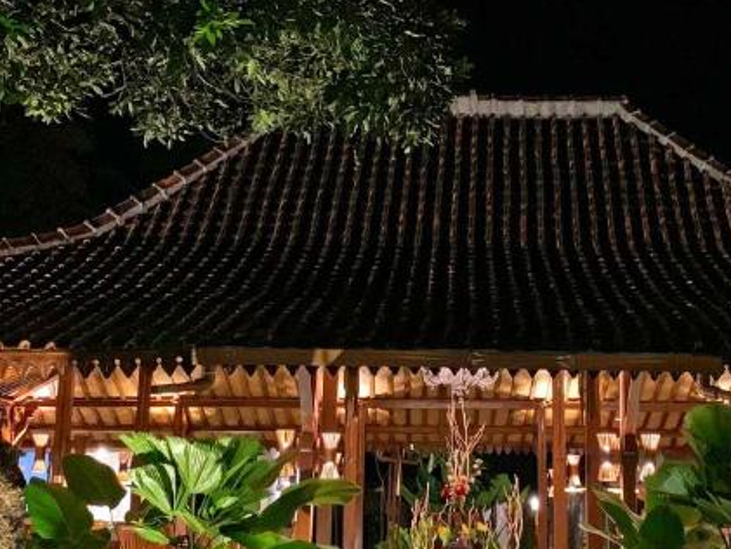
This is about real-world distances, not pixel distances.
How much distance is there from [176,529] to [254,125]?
10.0 feet

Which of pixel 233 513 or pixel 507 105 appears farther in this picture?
pixel 507 105

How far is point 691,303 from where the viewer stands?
37.0 ft

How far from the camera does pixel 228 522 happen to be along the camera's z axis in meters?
8.21

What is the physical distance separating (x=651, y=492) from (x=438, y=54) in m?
3.44

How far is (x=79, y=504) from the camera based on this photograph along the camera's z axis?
8033 mm

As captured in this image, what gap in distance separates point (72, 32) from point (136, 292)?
4.11 metres

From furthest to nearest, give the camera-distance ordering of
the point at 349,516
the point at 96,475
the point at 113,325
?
the point at 349,516 → the point at 113,325 → the point at 96,475

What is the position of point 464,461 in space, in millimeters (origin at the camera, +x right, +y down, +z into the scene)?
(1025, 1908, 12598)

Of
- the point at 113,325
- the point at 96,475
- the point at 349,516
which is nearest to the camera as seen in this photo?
the point at 96,475

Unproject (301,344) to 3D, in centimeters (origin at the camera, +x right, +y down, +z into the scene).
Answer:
(-50, 56, 998)

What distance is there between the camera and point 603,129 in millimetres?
15192

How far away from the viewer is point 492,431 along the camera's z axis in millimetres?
18500

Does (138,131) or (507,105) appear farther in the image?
(507,105)

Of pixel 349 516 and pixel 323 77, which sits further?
pixel 349 516

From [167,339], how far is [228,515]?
7.46ft

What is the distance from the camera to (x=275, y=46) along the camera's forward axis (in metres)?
8.72

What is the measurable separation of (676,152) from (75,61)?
8.57 m

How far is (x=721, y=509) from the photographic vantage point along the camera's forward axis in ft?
24.8

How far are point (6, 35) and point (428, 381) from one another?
589 cm

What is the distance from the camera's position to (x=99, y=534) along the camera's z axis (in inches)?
316

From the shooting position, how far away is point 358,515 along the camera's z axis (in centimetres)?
1329

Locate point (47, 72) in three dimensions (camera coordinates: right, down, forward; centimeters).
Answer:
(-205, -132, 819)
